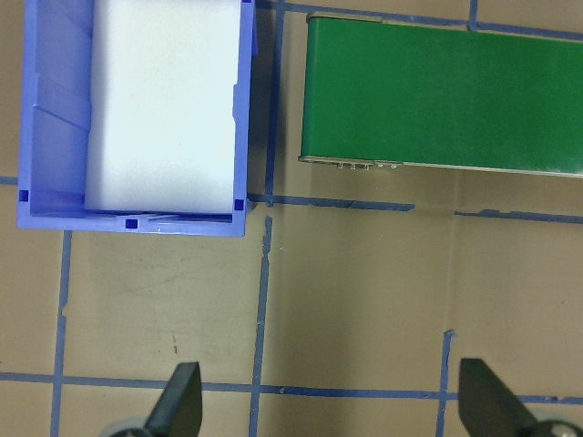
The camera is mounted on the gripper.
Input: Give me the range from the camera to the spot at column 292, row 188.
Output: 52 centimetres
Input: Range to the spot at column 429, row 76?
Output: 46 centimetres
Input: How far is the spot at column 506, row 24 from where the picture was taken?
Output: 53 centimetres
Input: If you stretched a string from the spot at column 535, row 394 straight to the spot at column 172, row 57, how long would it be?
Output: 61 centimetres
